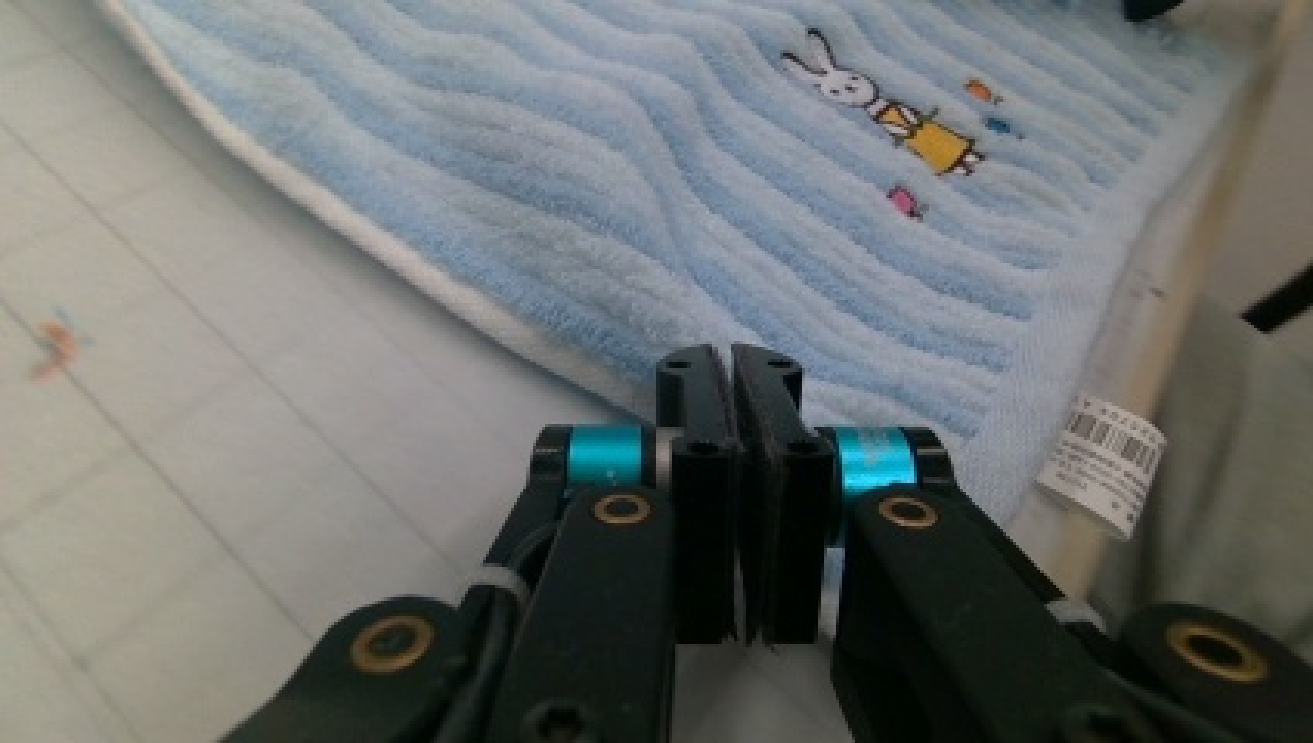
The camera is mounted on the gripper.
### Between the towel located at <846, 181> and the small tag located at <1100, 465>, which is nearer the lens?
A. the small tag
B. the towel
A. the small tag

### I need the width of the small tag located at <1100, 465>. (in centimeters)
2.0 cm.

